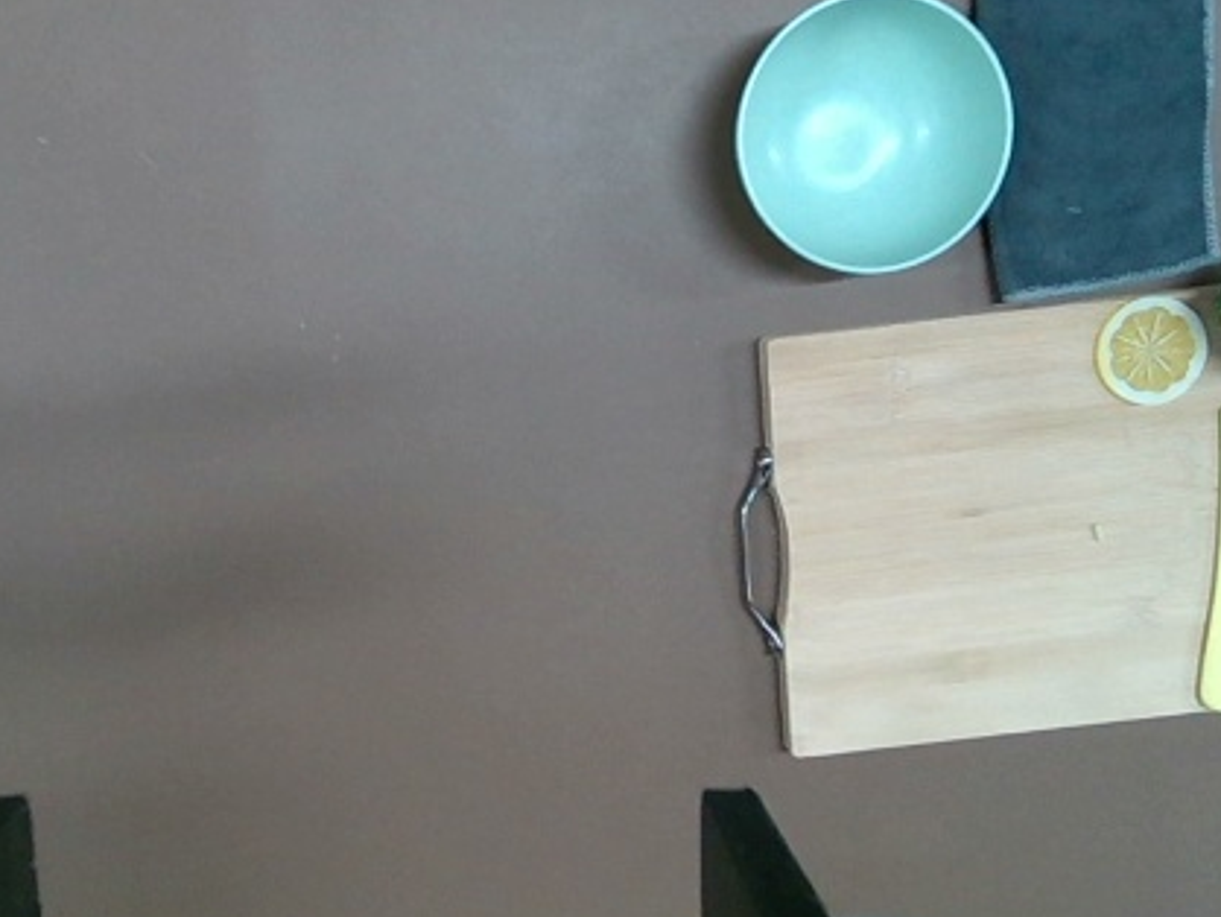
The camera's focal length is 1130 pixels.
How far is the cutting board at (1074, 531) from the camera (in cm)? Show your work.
True size ≈ 23.7 cm
Opposite edges: (1049, 309), (1096, 724)
Apparent size = √((1096 - 1049)² + (724 - 309)²) = 418 px
Depth = focal length × true size / apparent size = 1130 × 23.7 / 418 = 64.1 cm
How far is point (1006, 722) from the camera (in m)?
0.629
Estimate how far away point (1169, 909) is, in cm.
65.6
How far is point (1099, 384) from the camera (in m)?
0.599
